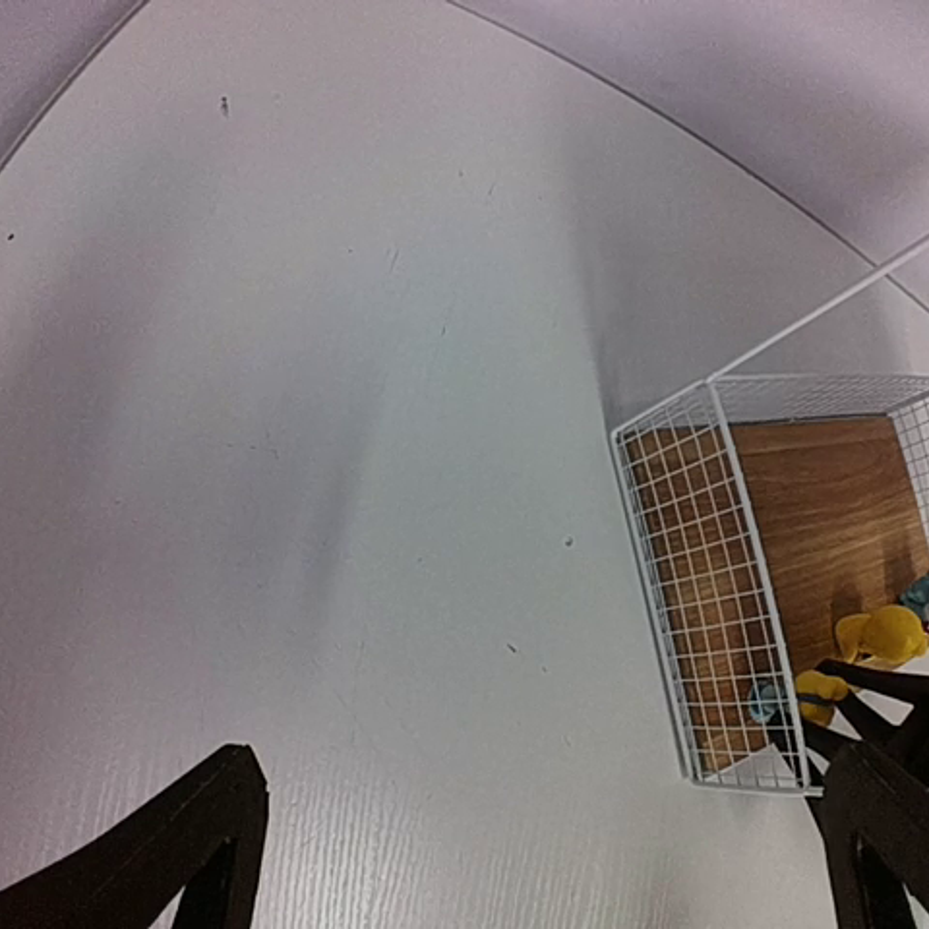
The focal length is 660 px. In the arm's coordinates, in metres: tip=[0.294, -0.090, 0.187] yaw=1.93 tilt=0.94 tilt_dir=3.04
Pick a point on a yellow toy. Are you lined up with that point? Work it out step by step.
Yellow toy: at (889, 633)
Where the gripper would land if it went straight down: (310, 724)
Gap right in the image ≈ 0.318 m
Gap up in the image ≈ 0.042 m
Image right, in the arm's axes = (cos(yaw), sin(yaw)) = (cos(1.93), sin(1.93)) = (-0.352, 0.936)
Image up, in the arm's axes = (-sin(yaw), cos(yaw)) = (-0.936, -0.352)
Move = gap right × image right + gap up × image up = 0.318 × (-0.352, 0.936) + 0.042 × (-0.936, -0.352) = (-0.151, 0.283) m
New position = tip + move = (0.294, -0.090) + (-0.151, 0.283) = (0.143, 0.193) m
Length of the move = √((-0.151)² + 0.283²) = 0.321 m
Lined up (within 0.02 m)? 0.321 ≥ 0.02, so no
